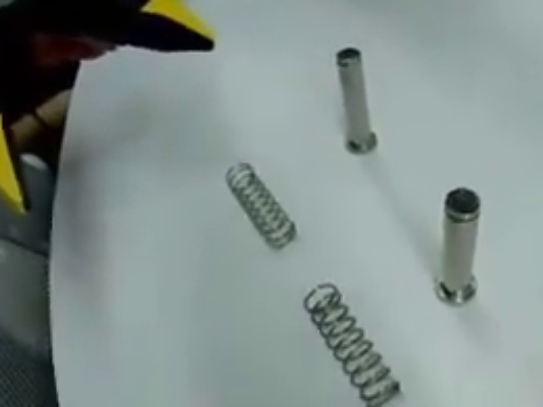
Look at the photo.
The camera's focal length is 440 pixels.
Q1. How far is it from point column 445, row 218 over to point column 159, row 360, in centimeters? Answer in JSON.
A1. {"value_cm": 14.2}

Q2. So is point column 170, row 132 further from the camera than 48 centimeters, would you say? Answer in JSON.
A2. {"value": false}

Q3. Answer this for the image: point column 159, row 360 closer to the camera than point column 445, row 218? Answer in JSON.
A3. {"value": false}

